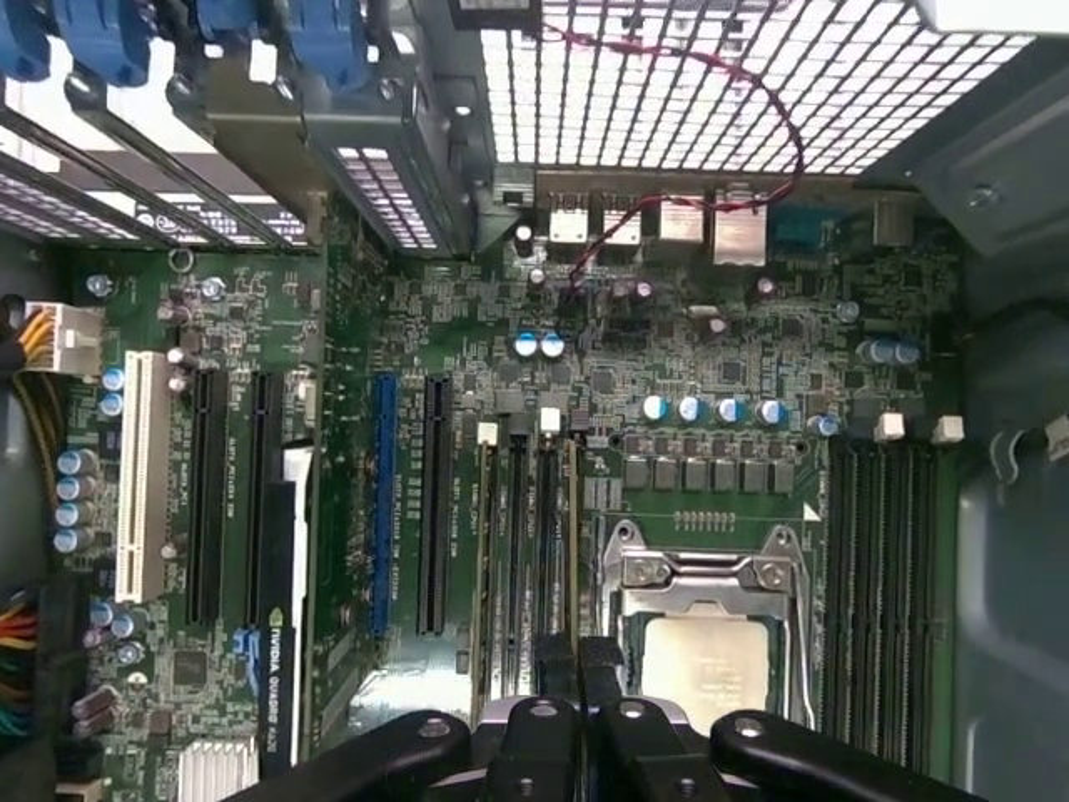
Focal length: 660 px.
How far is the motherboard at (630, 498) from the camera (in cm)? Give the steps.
Physical size ≈ 31.2 cm
Edge pixels: (68, 511), (951, 491)
Size in pixels = √((951 − 68)² + (511 − 491)²) = 883 px
Distance = focal length × physical size ÷ size in pixels = 660 × 31.2 ÷ 883 = 23.3 cm
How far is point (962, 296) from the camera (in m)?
0.236
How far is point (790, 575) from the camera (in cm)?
23.3
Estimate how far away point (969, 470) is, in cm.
23.3
